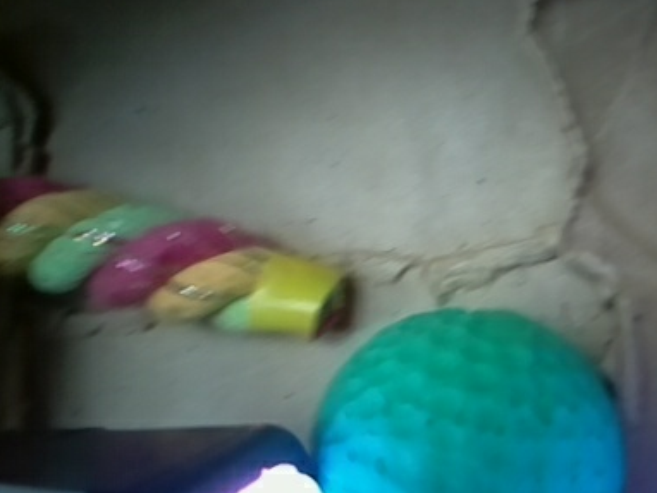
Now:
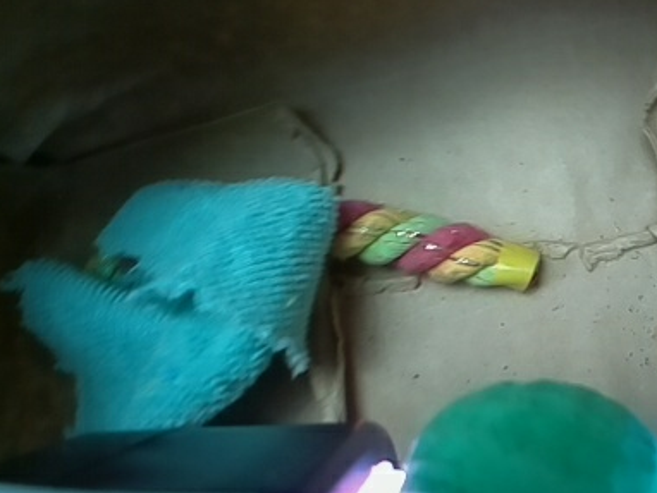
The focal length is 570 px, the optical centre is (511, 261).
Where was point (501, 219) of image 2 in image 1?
[294, 212]
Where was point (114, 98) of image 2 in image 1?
out of view
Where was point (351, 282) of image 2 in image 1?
[46, 317]
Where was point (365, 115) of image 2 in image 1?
[91, 39]
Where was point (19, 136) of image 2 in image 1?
out of view
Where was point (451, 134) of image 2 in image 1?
[219, 67]
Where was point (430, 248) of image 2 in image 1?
[126, 265]
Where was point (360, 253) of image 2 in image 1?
[25, 269]
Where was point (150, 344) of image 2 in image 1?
out of view
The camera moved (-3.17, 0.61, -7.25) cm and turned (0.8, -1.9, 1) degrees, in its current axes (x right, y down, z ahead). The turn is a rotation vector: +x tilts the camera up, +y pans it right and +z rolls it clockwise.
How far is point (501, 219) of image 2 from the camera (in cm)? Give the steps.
Same point in image 1: (294, 212)
Lens distortion: small
Corrected for the turn = (294, 212) rotated by (-0.8, 1.9, -1) degrees = (315, 224)
Disparity in x = 315 − 501 = -186 px
Pixels from centre = 315 − 511 = -196 px
Depth = (focal length × move right − pixels from centre × move ahead) / disparity = (570 × (-3.17) − (-196) × (-7.25)) / (-186) = (-1806.9 − 1421) / (-186) = -3227.9 / (-186) = 17.4 cm
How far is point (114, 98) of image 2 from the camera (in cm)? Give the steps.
Same point in image 1: out of view, so can't triangulate
Estimated depth ≈ 16.7 cm
